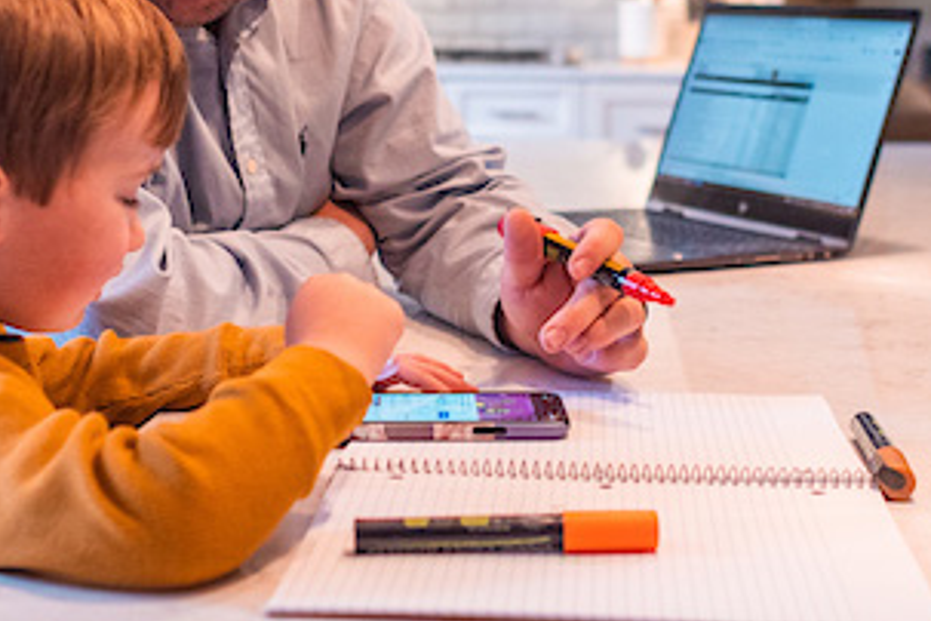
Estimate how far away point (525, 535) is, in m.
0.802
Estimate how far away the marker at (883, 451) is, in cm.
92.5
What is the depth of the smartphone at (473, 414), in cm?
101.3
